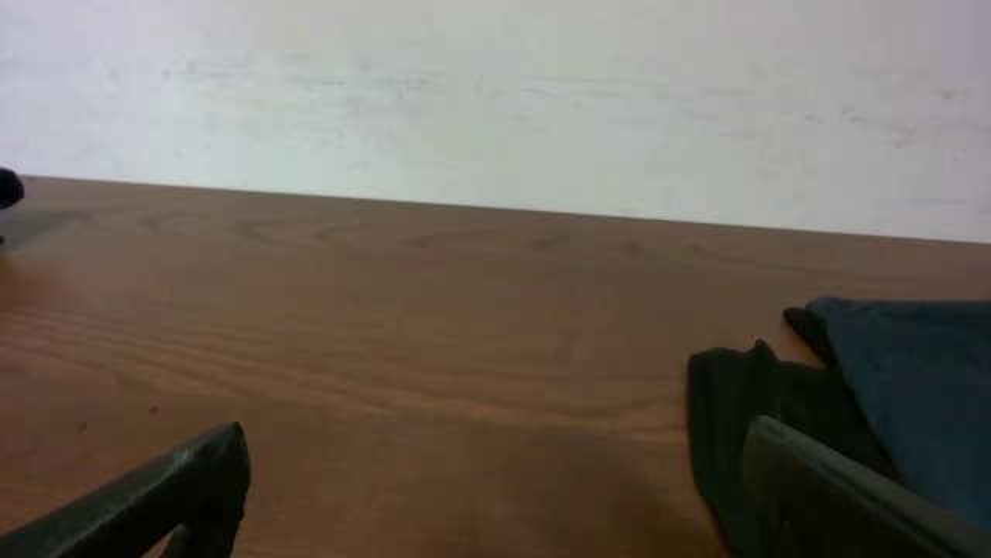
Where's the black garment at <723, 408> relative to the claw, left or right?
Right
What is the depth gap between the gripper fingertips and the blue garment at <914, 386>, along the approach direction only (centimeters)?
20.3 cm
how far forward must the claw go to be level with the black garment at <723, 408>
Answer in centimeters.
19.3 cm
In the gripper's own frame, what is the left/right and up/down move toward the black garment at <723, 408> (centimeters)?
Right 15.2 cm; down 14.4 cm
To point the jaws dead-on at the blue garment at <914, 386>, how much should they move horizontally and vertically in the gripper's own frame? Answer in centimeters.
Right 28.3 cm; down 13.4 cm
